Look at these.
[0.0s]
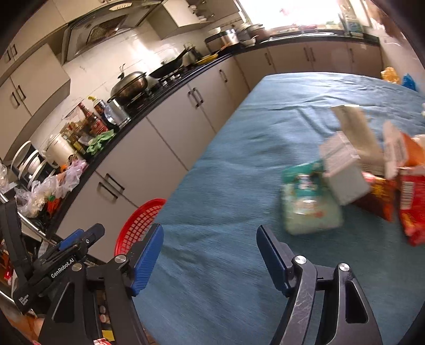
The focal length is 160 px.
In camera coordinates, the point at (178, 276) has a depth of 6.4 inches.
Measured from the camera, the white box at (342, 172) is 3.8 inches away.
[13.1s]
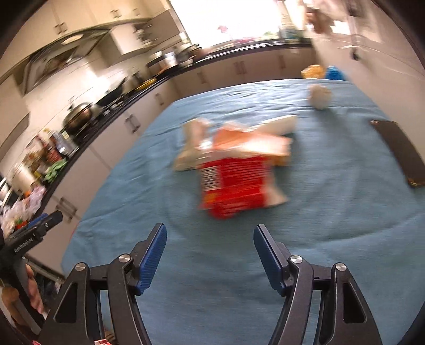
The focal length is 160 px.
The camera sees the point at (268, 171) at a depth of 7.6 inches.
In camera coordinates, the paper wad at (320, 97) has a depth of 9.2 inches.
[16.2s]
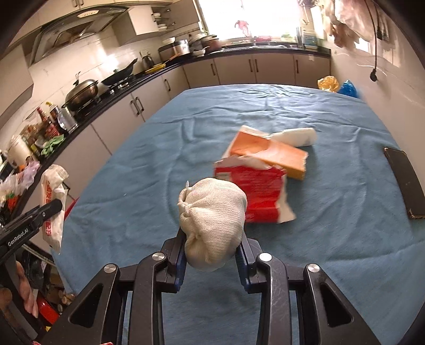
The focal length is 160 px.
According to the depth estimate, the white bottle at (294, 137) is 8.7 inches from the camera.
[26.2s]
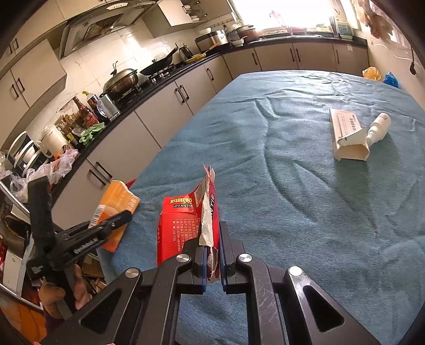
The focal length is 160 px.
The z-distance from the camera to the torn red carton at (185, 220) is 5.3 inches.
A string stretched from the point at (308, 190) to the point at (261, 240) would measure 3.0 inches.
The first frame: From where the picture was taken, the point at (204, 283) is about 5.8 inches away.
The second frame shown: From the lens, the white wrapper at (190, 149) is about 10.3 inches away.
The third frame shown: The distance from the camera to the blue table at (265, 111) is 13.0 inches.
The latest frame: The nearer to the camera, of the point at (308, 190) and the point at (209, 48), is the point at (308, 190).
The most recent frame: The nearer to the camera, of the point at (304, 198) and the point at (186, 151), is the point at (304, 198).
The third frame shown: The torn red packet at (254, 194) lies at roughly 7.4 inches from the camera.
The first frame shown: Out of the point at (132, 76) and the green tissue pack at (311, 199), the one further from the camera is the point at (132, 76).
